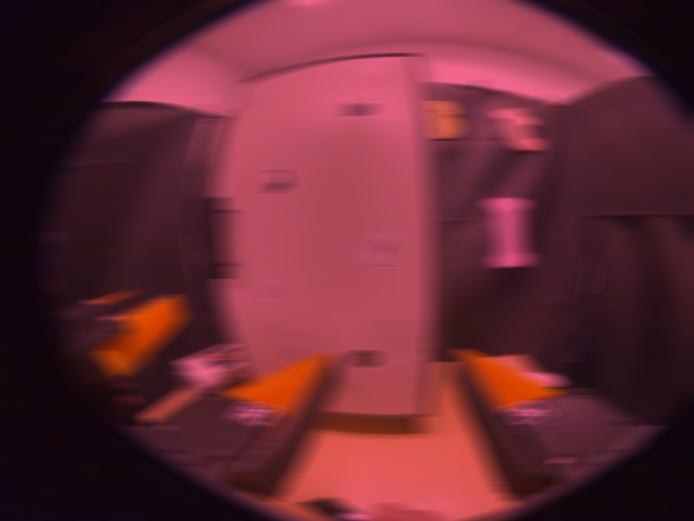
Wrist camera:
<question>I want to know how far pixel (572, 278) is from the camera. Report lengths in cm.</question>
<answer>That's 60.3 cm.</answer>
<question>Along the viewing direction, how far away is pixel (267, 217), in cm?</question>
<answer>30.8 cm from the camera.</answer>
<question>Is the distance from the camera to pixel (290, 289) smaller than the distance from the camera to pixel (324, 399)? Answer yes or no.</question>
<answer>no</answer>
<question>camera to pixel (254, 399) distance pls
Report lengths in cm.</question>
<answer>8.6 cm or so.</answer>
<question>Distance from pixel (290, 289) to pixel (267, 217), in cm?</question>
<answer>About 11.7 cm.</answer>
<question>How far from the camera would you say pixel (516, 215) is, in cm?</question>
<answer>I'd say 67.6 cm.</answer>
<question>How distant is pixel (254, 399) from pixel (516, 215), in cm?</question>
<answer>I get 93.0 cm.</answer>
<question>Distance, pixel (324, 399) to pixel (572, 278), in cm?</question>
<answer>About 103.7 cm, straight-line.</answer>
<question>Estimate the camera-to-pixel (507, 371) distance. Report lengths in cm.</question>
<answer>Estimated at 9.0 cm.</answer>
